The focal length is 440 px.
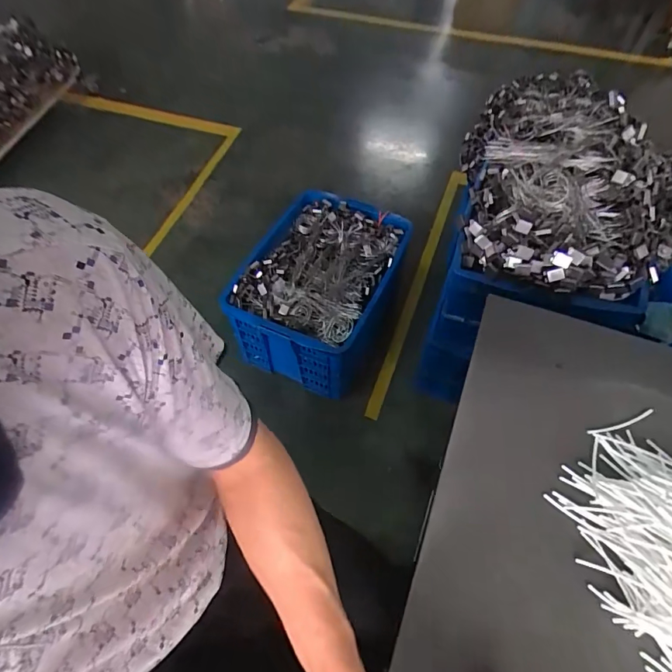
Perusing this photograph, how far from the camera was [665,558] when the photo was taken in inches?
21.23

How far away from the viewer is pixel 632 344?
75.5 cm

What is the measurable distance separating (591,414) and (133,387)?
26.81 inches

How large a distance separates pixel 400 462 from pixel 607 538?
0.83 m

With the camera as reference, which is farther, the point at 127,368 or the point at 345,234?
the point at 345,234

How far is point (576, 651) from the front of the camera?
0.53 metres

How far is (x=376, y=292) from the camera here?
1.47 meters

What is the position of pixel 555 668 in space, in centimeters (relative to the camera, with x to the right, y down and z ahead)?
(26.2, 39.6, 52.1)

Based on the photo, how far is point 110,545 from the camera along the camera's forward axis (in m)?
0.30

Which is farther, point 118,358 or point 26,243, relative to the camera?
point 118,358

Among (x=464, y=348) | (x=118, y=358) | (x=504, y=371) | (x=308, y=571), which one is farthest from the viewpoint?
(x=464, y=348)

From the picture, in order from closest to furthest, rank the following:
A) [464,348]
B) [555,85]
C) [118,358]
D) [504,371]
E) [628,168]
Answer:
[118,358] → [504,371] → [628,168] → [464,348] → [555,85]

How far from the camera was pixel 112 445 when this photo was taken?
0.904 feet

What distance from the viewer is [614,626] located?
53.3cm

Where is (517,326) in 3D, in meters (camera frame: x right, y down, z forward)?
(0.321, -0.017, 0.776)

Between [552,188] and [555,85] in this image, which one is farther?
[555,85]

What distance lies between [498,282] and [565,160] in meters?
0.33

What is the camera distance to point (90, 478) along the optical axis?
265mm

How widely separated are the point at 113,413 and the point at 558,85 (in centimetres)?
177.5

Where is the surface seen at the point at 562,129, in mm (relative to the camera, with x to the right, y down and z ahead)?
(553, -504, 1070)

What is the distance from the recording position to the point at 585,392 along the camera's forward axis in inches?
28.15

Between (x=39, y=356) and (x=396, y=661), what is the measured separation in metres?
0.53

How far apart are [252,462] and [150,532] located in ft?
0.35
